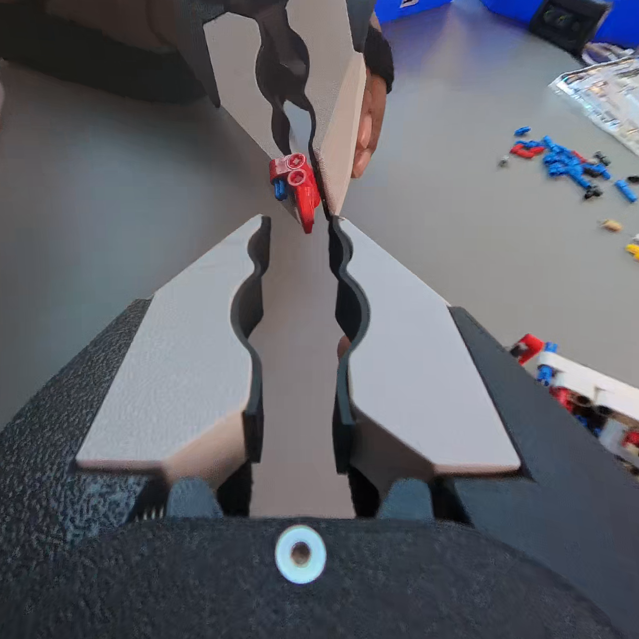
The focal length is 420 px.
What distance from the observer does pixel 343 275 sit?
0.104 metres

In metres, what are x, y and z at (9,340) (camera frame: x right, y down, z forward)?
(-0.134, 0.007, 0.180)

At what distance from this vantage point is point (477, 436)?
72 mm

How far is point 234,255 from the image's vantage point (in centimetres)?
10.9

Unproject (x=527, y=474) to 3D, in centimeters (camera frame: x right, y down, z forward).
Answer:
(3.0, 2.2, 6.8)

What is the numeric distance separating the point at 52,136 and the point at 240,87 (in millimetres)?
158

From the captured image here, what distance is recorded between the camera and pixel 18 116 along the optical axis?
0.245 m

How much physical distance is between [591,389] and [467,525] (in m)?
0.161

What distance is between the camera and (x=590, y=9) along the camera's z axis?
47.2cm

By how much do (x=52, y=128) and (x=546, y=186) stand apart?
364 mm

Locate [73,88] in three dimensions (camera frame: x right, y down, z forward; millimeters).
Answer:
(-174, -165, 270)

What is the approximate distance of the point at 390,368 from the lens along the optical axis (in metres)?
0.082

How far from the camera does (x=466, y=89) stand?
39.6cm

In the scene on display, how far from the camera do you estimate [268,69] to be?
17.0 centimetres

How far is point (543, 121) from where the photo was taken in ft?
1.299
